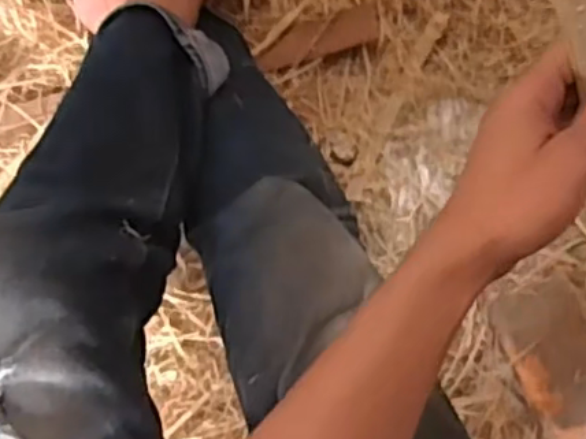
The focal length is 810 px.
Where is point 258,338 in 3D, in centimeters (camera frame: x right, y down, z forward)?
(-2.4, 8.5, 60.0)

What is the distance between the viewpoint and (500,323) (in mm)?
800

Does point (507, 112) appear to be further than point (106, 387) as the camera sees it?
No

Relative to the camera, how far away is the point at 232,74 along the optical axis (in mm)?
792

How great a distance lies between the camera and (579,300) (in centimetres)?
79.6

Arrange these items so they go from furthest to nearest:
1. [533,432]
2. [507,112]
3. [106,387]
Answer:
[533,432]
[106,387]
[507,112]

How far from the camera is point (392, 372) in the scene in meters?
0.378

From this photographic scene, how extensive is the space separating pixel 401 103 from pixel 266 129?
0.771 feet

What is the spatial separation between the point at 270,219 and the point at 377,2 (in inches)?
15.37

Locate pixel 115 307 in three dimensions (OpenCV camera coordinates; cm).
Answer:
(-11.6, 5.7, 55.4)

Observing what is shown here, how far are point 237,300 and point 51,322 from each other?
156mm

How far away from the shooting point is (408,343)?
15.09 inches

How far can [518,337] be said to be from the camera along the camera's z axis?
2.592 ft

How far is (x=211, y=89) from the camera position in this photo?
2.448ft

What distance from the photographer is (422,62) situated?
0.914 metres

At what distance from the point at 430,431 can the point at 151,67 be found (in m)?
0.391

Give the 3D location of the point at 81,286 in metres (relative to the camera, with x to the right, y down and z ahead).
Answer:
(-0.136, 0.042, 0.541)

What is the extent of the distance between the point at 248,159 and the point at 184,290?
21.2cm

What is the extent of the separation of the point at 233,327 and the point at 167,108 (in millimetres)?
199

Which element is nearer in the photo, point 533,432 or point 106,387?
point 106,387

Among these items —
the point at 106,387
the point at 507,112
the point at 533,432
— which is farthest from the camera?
the point at 533,432

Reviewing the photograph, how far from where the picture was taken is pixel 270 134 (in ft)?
2.390
